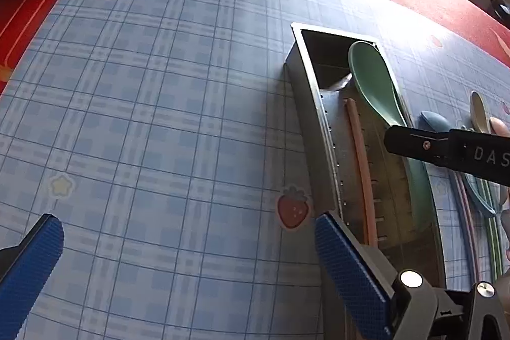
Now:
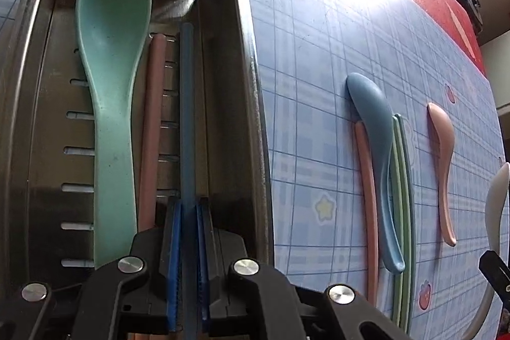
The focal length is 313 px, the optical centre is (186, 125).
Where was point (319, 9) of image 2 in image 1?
[414, 69]
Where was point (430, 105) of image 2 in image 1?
[492, 119]
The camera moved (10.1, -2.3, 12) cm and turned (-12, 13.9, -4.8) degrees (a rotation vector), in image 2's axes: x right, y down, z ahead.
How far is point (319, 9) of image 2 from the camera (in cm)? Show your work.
In image 1: (414, 69)
Lens distortion: too large to triangulate
Depth ≈ 21.8 cm
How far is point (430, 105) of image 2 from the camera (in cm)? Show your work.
In image 1: (492, 119)
Lens distortion: too large to triangulate
Depth ≈ 24.6 cm
